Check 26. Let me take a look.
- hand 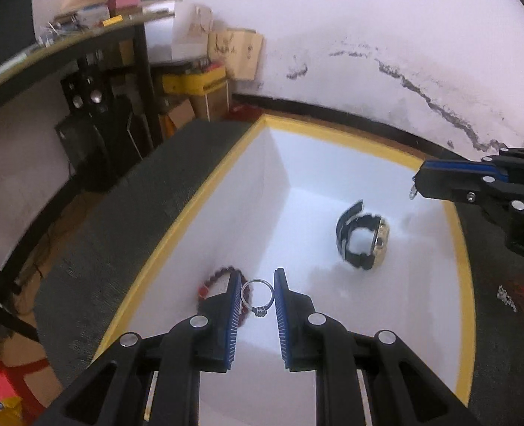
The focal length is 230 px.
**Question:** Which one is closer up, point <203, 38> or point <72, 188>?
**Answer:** point <72, 188>

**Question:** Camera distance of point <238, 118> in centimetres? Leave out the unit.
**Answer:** 132.6

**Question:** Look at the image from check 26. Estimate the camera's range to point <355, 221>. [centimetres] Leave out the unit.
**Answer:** 27.5

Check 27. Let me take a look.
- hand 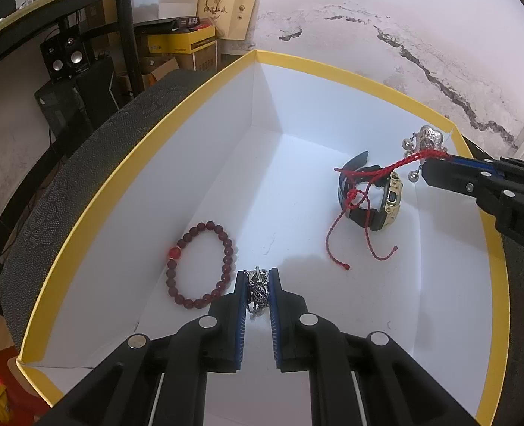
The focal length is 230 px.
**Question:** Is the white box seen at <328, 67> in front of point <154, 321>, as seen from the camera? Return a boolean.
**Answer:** false

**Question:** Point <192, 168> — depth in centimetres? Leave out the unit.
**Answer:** 17.0

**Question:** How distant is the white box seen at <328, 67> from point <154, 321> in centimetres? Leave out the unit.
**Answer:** 27.6

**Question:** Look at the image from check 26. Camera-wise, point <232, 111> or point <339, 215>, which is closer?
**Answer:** point <339, 215>

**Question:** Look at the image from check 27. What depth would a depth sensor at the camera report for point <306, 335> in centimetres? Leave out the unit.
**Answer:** 7.2

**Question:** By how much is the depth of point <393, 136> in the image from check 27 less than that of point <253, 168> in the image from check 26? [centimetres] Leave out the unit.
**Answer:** 6.0

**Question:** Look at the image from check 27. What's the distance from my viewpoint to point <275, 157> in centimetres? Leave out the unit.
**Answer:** 25.1

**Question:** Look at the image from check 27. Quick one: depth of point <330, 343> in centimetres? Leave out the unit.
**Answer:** 6.3

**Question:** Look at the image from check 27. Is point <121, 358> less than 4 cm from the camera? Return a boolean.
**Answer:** false

